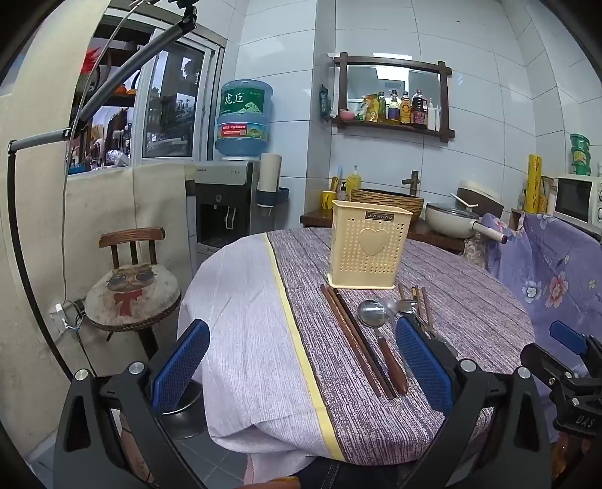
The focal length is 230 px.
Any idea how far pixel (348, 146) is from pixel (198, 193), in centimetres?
94.3
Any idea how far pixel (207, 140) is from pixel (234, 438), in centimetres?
126.8
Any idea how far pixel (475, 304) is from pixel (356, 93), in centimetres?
141.0
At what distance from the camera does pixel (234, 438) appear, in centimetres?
16.9
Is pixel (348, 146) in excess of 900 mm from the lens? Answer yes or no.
Yes.
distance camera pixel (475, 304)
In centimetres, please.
36.7
